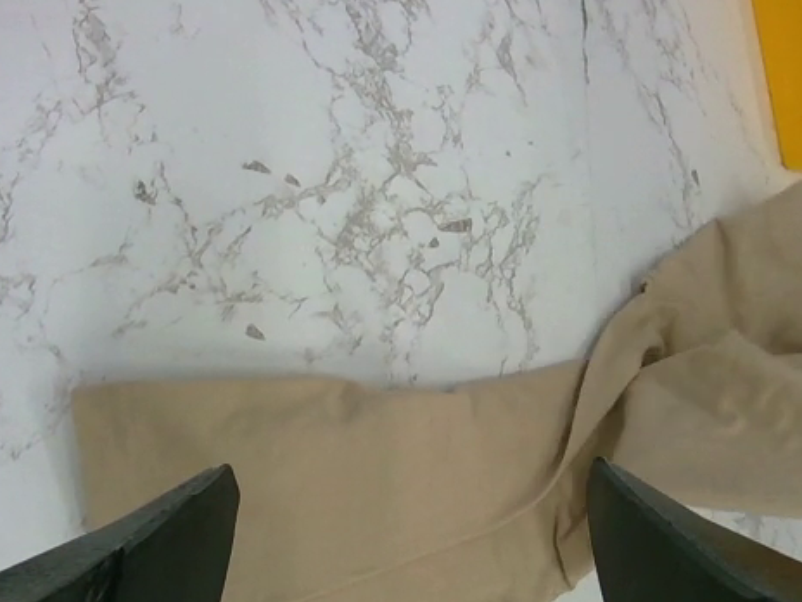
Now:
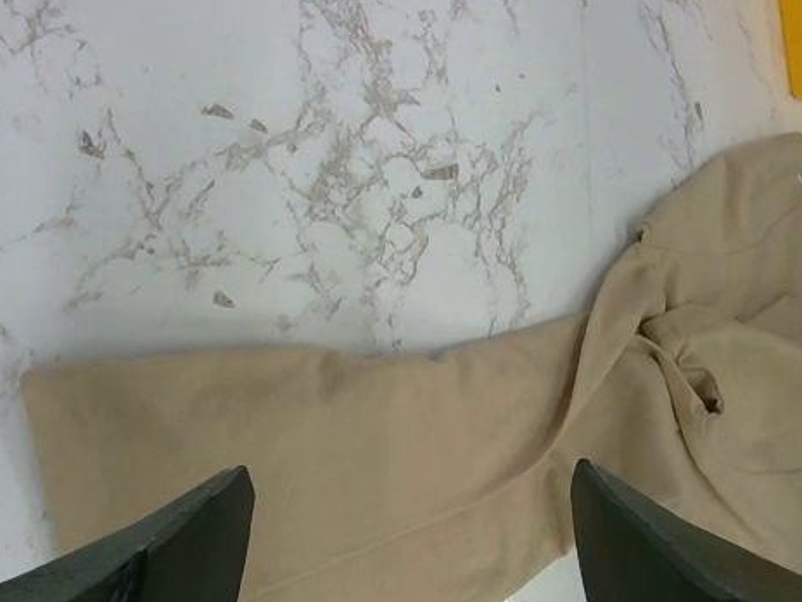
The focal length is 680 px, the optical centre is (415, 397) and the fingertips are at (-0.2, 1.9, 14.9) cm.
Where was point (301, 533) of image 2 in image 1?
[317, 552]
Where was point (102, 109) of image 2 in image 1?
[156, 163]
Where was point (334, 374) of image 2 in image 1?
[354, 403]
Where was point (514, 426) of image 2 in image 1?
[521, 459]
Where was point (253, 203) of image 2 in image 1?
[285, 247]
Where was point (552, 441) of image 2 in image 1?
[554, 475]
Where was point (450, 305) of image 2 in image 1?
[463, 345]
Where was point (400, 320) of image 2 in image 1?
[416, 358]
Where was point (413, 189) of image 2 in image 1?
[431, 240]
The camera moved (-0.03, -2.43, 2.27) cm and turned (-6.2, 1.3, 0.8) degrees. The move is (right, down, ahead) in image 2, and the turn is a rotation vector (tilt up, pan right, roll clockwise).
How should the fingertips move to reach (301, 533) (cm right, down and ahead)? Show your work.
Same point in image 1: (317, 552)
Lens distortion: small
Without the rotation = (317, 552) rotated by (6.2, -1.3, -0.8) degrees = (305, 478)
Shift in y = 478 - 533 = -55 px
Pixels from centre = 478 - 397 = 81 px
Depth = (focal length · move down - pixels from centre · move ahead) / shift = (680 · (-2.43) - 81 · 2.27) / (-55) = (-1652.4 - 183.87) / (-55) = -1836.27 / (-55) = 33.4 cm
Right of the camera = (x - centre x) · depth / focal length = (301 - 415) · 33.4 / 680 = -5.6 cm
Down from the camera = (y - centre y) · depth / focal length = (533 - 397) · 33.4 / 680 = 6.7 cm
From the fingertips = (right, down, depth) - fingertips = (-5.6, 6.7, 33.4) - (-0.2, 1.9, 14.9) = (-5.4, 4.8, 18.5) cm
Between the fingers? no
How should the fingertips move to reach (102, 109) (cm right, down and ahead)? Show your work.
Same point in image 1: (156, 163)
Lens distortion: small
Without the rotation = (156, 163) rotated by (6.2, -1.3, -0.8) degrees = (122, 79)
Shift in y = 79 - 109 = -30 px
Pixels from centre = 79 - 397 = -318 px
Depth = (focal length · move down - pixels from centre · move ahead) / shift = (680 · (-2.43) - (-318) · 2.27) / (-30) = (-1652.4 - (-721.86)) / (-30) = -930.54 / (-30) = 31.0 cm
Right of the camera ≈ -14.4 cm
Down from the camera ≈ -13.2 cm
From the fingertips = (right, down, depth) - fingertips = (-14.4, -13.2, 31.0) - (-0.2, 1.9, 14.9) = (-14.2, -15.1, 16.1) cm
Between the fingers? no
